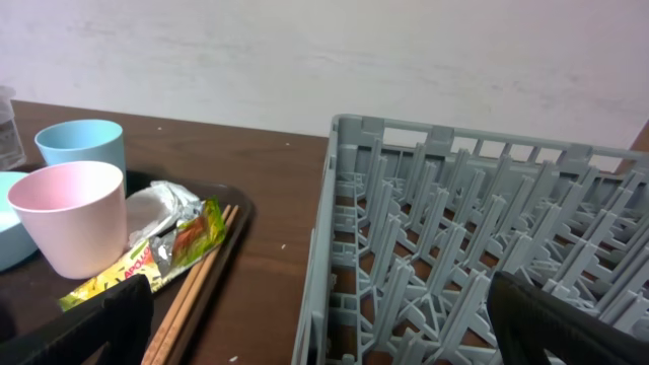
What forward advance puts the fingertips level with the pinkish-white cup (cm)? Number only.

18.4

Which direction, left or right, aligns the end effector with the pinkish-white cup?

left

